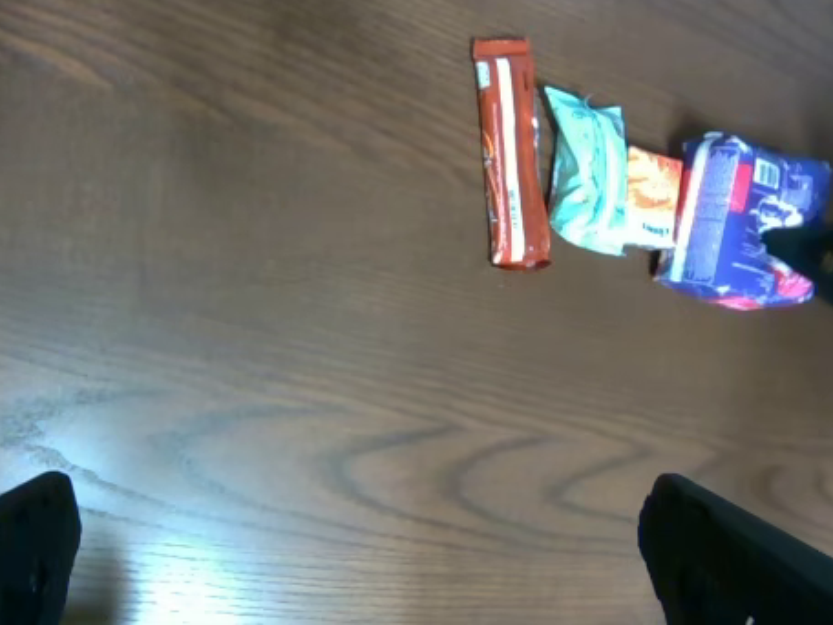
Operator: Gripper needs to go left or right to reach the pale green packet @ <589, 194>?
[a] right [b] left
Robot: a
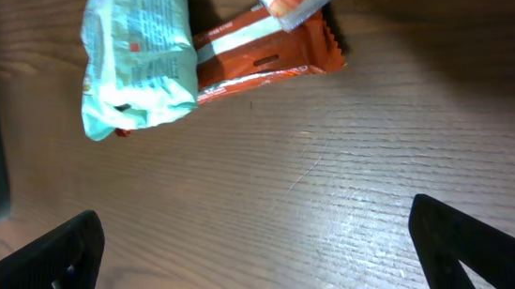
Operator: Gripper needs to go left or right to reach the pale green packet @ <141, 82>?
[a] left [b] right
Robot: a
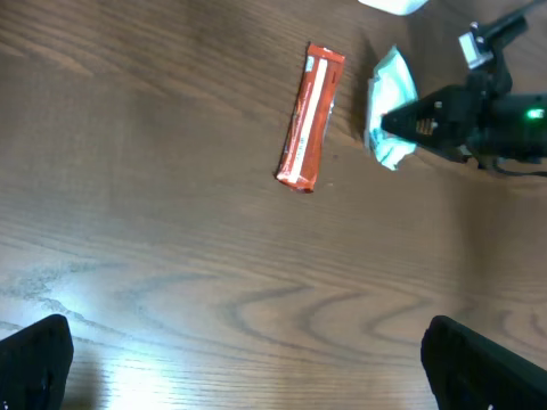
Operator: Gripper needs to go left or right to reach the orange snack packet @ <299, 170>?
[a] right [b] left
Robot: a
